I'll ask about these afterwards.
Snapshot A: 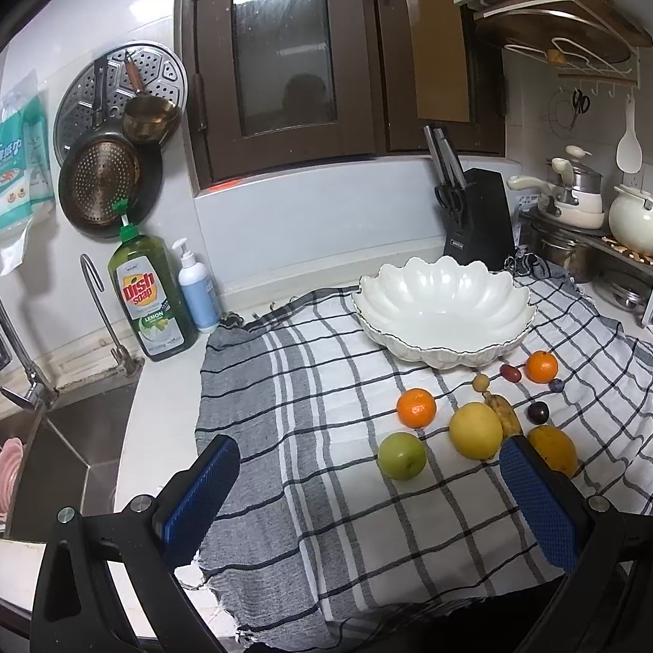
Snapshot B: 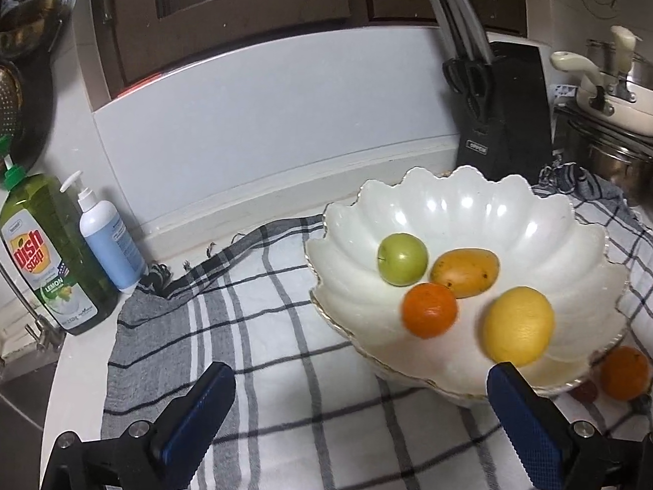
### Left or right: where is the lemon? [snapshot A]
Right.

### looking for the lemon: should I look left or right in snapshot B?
Right.

